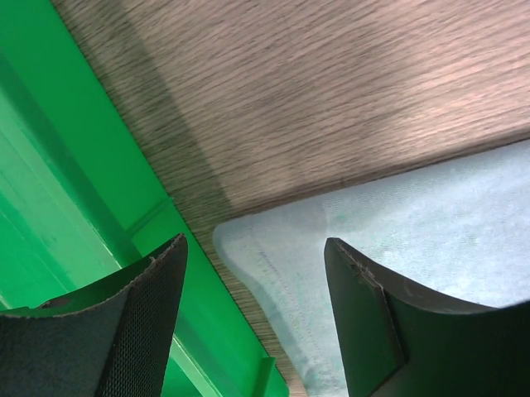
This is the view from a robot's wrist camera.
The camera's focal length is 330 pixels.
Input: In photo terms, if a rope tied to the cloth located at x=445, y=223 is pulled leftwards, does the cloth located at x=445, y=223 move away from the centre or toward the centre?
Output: toward the centre
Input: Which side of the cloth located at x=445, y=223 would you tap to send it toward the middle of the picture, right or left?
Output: right
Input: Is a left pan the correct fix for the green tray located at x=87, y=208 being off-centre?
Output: yes
